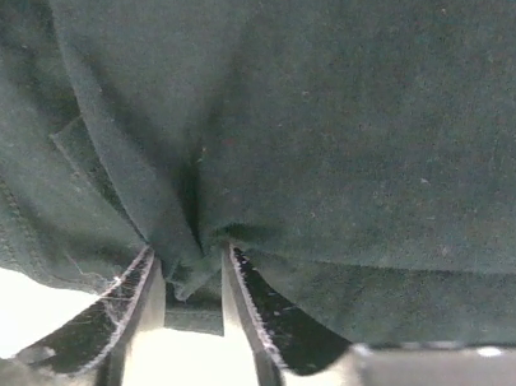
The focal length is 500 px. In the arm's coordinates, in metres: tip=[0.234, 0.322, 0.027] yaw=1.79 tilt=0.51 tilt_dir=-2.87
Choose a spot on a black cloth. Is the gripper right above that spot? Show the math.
Black cloth: at (344, 79)
Going straight down, the gripper lands at: (192, 258)
Offset right in the picture ≈ 0.038 m
Offset up in the picture ≈ 0.054 m
Picture right, in the arm's axes = (cos(yaw), sin(yaw)) = (cos(1.79), sin(1.79)) = (-0.217, 0.976)
Picture up, in the arm's axes = (-sin(yaw), cos(yaw)) = (-0.976, -0.217)
Move = offset right × picture right + offset up × picture up = 0.038 × (-0.217, 0.976) + 0.054 × (-0.976, -0.217) = (-0.061, 0.025) m
Goal = tip + move = (0.234, 0.322) + (-0.061, 0.025) = (0.173, 0.347) m
Distance to move = √((-0.061)² + 0.025²) = 0.066 m
Lined up (within 0.02 m)? 0.066 ≥ 0.02, so no
